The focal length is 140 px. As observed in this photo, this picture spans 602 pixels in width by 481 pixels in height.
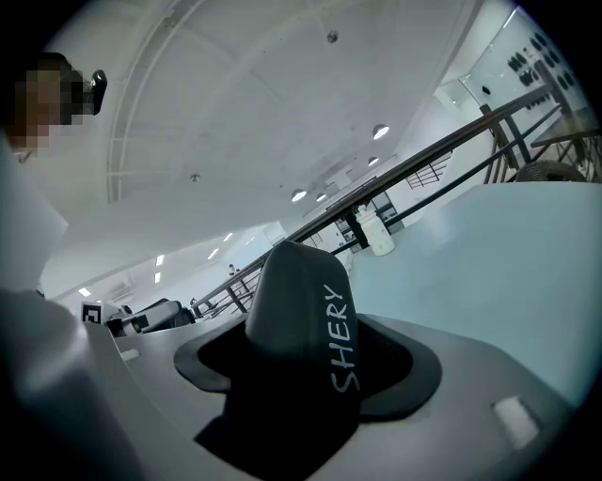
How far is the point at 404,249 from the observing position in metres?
0.423

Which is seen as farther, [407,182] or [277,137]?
[407,182]

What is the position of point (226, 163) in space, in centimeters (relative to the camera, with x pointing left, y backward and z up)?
(174.1, -287.5, 187.2)

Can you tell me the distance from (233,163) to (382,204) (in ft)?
24.362

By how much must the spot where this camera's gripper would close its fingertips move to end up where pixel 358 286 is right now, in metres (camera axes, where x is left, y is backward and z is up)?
(-0.188, -0.304, -0.079)

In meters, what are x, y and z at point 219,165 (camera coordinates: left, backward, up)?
(1.870, -2.806, 1.803)

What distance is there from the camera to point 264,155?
3.416 meters

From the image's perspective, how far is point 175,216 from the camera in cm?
299.0

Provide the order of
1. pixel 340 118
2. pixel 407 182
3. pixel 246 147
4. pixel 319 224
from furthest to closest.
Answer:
pixel 407 182 → pixel 340 118 → pixel 246 147 → pixel 319 224

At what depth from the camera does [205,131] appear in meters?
1.928

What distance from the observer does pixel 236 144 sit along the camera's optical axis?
102.51 inches

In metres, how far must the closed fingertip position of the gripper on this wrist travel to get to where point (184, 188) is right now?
3.861

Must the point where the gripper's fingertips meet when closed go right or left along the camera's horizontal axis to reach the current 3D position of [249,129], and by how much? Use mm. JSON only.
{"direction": "left", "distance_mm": 1081}

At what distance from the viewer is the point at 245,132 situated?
251.2 cm

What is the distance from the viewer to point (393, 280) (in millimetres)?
323

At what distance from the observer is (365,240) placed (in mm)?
764

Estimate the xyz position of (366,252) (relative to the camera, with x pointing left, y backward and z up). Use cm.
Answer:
(-31.3, -63.6, -4.3)

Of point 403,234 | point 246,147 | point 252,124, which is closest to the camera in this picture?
point 403,234

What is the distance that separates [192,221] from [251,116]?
10.505 ft

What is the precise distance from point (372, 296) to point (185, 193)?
399.7cm

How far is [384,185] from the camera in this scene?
0.641 m

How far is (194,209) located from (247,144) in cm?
225.0

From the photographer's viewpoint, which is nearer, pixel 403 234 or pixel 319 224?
pixel 403 234

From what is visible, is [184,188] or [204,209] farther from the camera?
[204,209]

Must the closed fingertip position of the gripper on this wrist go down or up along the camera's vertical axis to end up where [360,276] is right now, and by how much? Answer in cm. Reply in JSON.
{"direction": "down", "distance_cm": 6.1}

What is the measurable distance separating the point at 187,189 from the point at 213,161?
911 mm

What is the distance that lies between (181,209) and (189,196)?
435 mm
